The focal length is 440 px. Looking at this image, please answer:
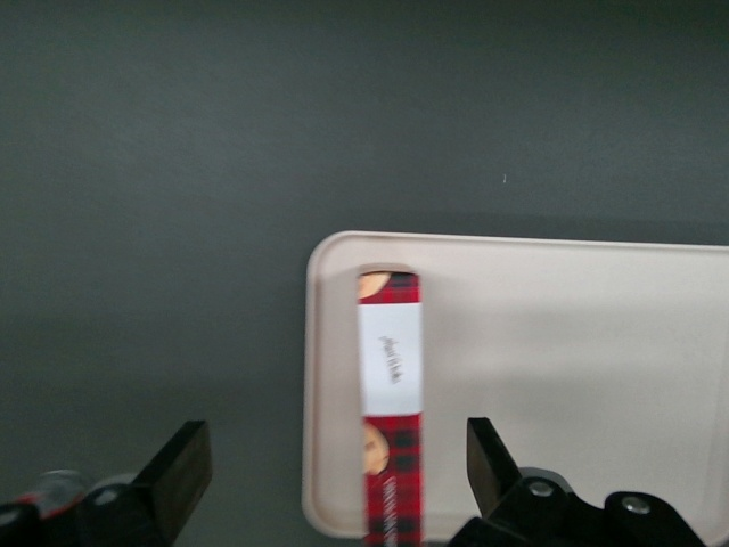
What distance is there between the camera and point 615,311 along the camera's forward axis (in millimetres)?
364

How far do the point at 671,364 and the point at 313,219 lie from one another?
1.058 feet

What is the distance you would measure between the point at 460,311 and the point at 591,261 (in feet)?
0.373

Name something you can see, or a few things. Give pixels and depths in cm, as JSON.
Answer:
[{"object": "tray", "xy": [568, 365], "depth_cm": 37.0}, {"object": "box", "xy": [391, 376], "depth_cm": 28.3}]

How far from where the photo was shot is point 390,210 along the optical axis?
35.2 centimetres

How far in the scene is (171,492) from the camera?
119mm

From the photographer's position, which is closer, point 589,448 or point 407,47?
point 407,47

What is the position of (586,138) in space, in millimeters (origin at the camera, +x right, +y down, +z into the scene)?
(171, -111, 345)

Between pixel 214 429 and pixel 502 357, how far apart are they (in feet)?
0.829

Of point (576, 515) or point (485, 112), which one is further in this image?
point (485, 112)

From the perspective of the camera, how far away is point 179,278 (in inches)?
14.15

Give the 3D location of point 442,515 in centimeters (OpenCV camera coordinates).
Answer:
(6.6, 20.9, 38.9)

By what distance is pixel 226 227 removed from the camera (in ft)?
1.160

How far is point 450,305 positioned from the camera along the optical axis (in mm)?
362

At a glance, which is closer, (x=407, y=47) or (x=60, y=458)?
(x=407, y=47)

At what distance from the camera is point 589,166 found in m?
0.348

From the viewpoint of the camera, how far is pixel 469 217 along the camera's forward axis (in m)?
0.353

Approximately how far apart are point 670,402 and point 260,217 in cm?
37.8
